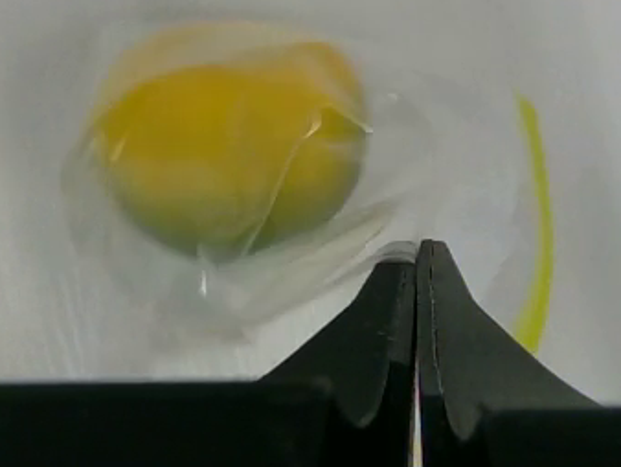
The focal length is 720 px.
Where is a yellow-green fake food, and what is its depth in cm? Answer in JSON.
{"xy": [228, 125], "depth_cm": 24.5}
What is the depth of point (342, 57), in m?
0.28
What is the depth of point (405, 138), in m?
0.29
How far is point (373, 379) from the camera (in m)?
0.08
